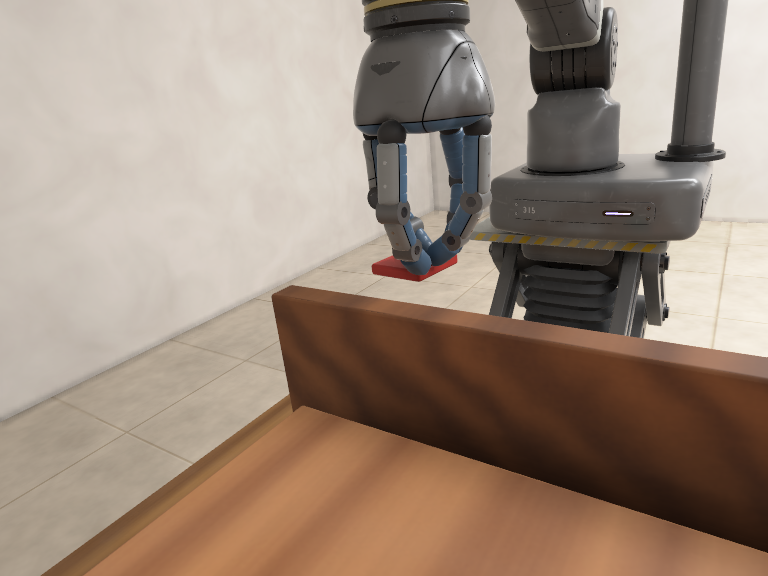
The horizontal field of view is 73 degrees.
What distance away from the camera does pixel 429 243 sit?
0.339m

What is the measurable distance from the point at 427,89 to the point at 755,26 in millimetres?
4087

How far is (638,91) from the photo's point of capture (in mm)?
3737

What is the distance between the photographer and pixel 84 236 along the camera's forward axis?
2.319 m

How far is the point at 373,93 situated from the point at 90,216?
2.436m

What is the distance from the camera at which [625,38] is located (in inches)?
144.47

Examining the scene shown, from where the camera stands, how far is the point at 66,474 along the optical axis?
1766 mm

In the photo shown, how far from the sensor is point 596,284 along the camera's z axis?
2.633 feet

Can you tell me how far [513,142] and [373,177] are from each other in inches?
169.93

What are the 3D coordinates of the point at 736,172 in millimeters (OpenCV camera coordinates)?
(2424, -794, 3586)

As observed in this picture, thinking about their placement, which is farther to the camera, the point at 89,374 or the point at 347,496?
the point at 89,374

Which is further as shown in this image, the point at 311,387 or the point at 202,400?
the point at 202,400

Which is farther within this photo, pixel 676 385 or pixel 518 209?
pixel 518 209

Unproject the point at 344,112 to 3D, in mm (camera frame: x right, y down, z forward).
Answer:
(-281, -1250, 3715)

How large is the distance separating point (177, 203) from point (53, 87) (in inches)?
28.70

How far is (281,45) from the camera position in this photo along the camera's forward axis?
3150 mm

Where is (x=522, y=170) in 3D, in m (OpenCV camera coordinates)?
(0.210, -0.178, 0.789)

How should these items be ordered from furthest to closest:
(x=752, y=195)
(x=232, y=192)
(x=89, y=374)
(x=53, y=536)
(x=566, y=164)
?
(x=752, y=195)
(x=232, y=192)
(x=89, y=374)
(x=53, y=536)
(x=566, y=164)

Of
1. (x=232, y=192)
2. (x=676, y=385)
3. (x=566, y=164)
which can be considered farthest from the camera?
(x=232, y=192)

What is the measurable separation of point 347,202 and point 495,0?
1.971 m

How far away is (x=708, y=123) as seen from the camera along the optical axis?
724mm

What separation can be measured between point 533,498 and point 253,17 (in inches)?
129.78

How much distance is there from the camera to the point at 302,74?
332.5 centimetres
